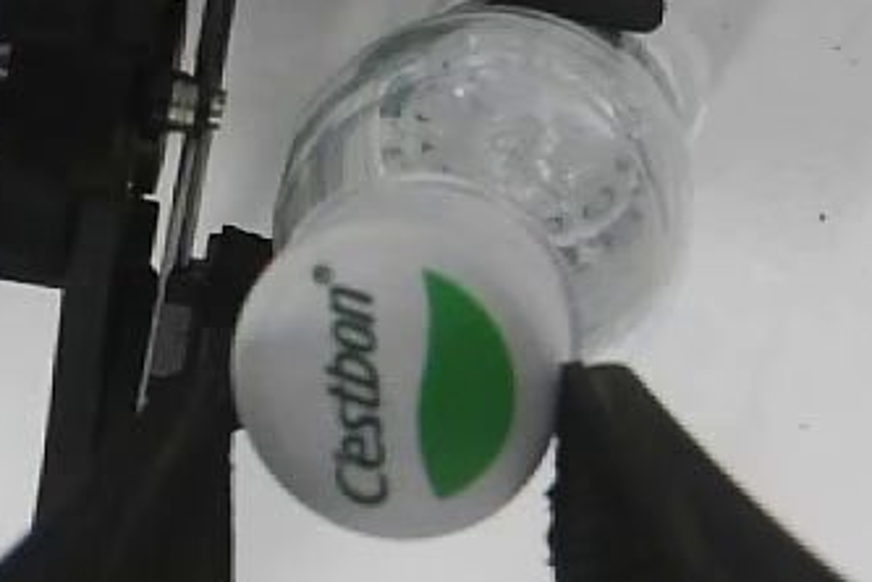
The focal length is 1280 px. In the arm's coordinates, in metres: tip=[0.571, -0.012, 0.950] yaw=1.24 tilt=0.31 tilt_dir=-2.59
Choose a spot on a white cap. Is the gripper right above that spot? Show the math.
White cap: pixel (401, 370)
Spot straight below the gripper: (395, 466)
Error right in the picture ≈ 0.002 m
Error up in the picture ≈ 0.012 m
Picture right, in the arm's axes = (cos(yaw), sin(yaw)) = (cos(1.24), sin(1.24)) = (0.325, 0.946)
Picture up, in the arm's axes = (-sin(yaw), cos(yaw)) = (-0.946, 0.325)
Move = error right * picture right + error up * picture up = 0.002 * (0.325, 0.946) + 0.012 * (-0.946, 0.325) = (-0.011, 0.006) m
New position = tip + move = (0.571, -0.012) + (-0.011, 0.006) = (0.560, -0.006) m
Length of the move = sqrt((-0.011)^2 + 0.006^2) = 0.013 m
Lined up (within 0.02 m)? 0.013 < 0.02, so yes
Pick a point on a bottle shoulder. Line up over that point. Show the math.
Bottle shoulder: pixel (545, 153)
Spot straight below the gripper: (395, 466)
Error right in the picture ≈ 0.007 m
Error up in the picture ≈ 0.018 m
Picture right, in the arm's axes = (cos(yaw), sin(yaw)) = (cos(1.24), sin(1.24)) = (0.325, 0.946)
Picture up, in the arm's axes = (-sin(yaw), cos(yaw)) = (-0.946, 0.325)
Move = error right * picture right + error up * picture up = 0.007 * (0.325, 0.946) + 0.018 * (-0.946, 0.325) = (-0.015, 0.012) m
New position = tip + move = (0.571, -0.012) + (-0.015, 0.012) = (0.556, 0.000) m
Length of the move = sqrt((-0.015)^2 + 0.012^2) = 0.019 m
Lined up to begin with (within 0.02 m)? 0.019 < 0.02, so yes
